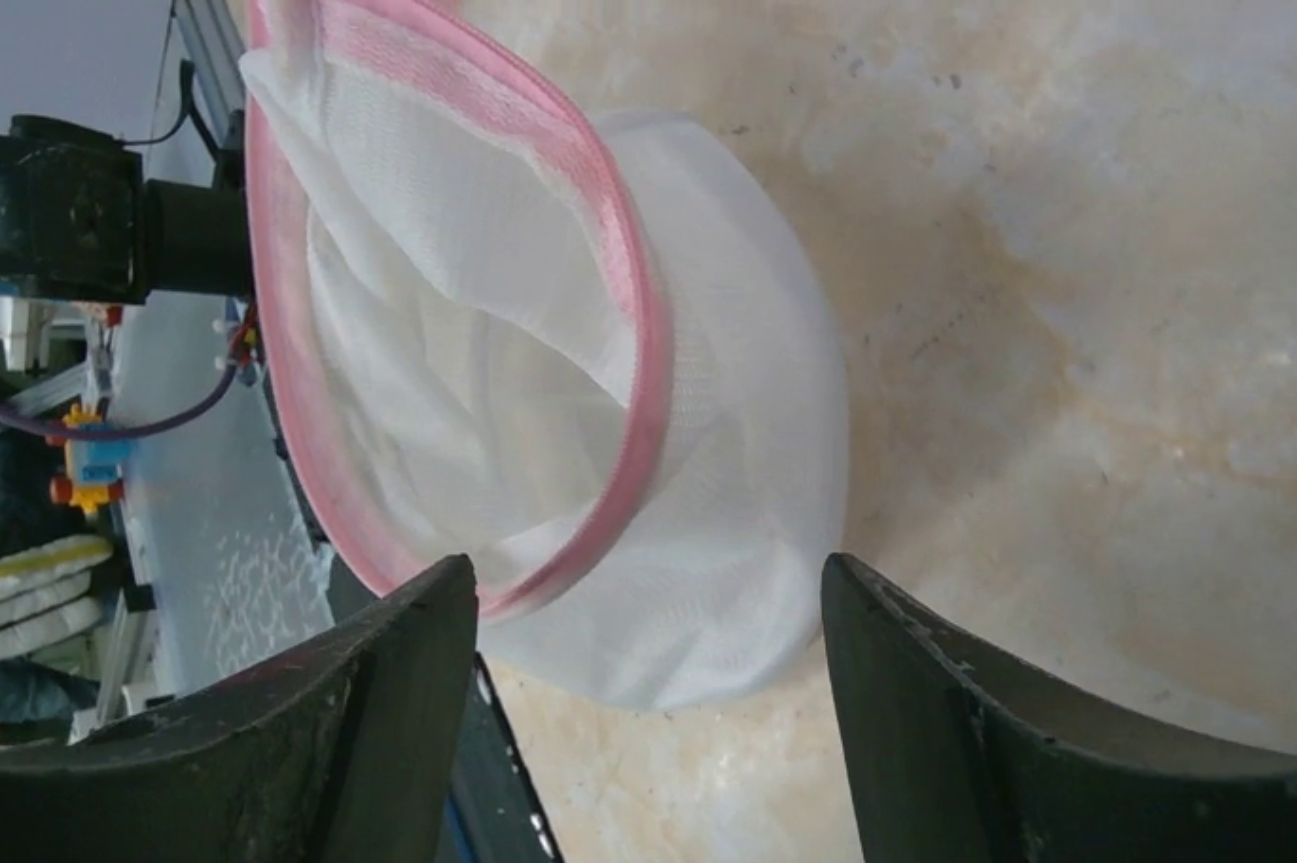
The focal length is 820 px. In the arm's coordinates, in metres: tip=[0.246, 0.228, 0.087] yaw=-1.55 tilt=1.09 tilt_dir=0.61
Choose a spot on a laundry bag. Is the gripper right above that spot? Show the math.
Laundry bag: at (621, 256)
Where the gripper would land: (782, 552)
Gap right in the image: about 0.014 m, after correcting for the viewing angle (in raw pixels, the point is left of the landing spot)
Gap up in the image: about 0.052 m
Image right, in the arm's axes = (cos(yaw), sin(yaw)) = (cos(-1.55), sin(-1.55)) = (0.021, -1.000)
Image up, in the arm's axes = (-sin(yaw), cos(yaw)) = (1.000, 0.021)
Move = gap right * image right + gap up * image up = 0.014 * (0.021, -1.000) + 0.052 * (1.000, 0.021) = (0.052, -0.013) m
Target = tip + move = (0.246, 0.228) + (0.052, -0.013) = (0.298, 0.215) m
Length of the move = sqrt(0.052^2 + (-0.013)^2) = 0.054 m
Lined up (within 0.02 m)? 0.054 >= 0.02, so no
